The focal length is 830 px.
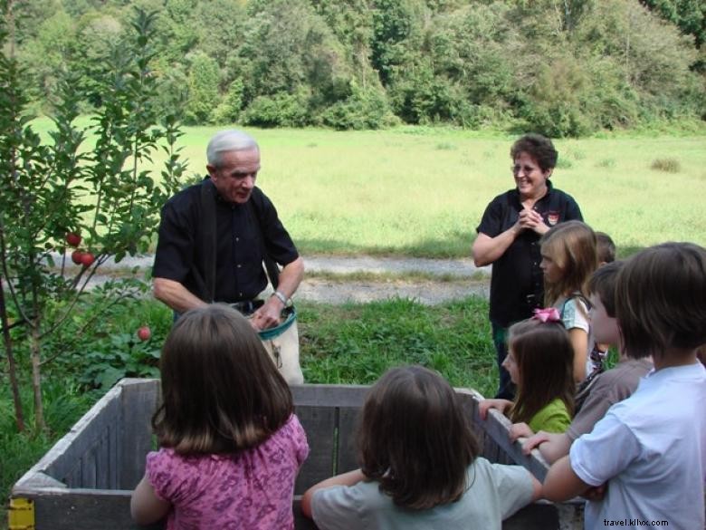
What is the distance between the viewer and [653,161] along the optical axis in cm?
2653

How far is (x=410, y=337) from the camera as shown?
7.22 metres

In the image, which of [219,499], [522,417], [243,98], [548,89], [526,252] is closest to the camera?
[219,499]

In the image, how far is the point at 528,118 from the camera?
4844 cm

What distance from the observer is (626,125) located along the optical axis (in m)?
47.4

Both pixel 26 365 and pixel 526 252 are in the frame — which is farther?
pixel 26 365

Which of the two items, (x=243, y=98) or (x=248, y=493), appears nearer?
(x=248, y=493)

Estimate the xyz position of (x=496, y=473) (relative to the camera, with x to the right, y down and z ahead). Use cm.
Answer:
(38, 55, 220)

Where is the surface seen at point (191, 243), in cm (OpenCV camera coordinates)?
(-77, -10, 398)

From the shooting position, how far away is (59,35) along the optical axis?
13.4 meters

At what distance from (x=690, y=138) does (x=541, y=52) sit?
13.4 meters

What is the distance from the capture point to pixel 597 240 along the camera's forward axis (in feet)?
13.8

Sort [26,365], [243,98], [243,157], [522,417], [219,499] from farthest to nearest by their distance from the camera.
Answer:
[243,98], [26,365], [243,157], [522,417], [219,499]

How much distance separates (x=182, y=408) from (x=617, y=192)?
754 inches

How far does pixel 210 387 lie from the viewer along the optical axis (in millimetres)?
2148

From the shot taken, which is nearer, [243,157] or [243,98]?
[243,157]

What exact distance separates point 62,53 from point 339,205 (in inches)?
493

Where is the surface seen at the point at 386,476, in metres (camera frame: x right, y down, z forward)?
(0.08, 0.53, 2.07)

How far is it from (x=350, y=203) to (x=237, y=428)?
53.9ft

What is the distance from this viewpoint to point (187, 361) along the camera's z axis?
2148 mm

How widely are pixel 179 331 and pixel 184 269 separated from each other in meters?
1.81

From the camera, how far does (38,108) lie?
4.78 meters

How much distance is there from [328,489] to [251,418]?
0.27 metres
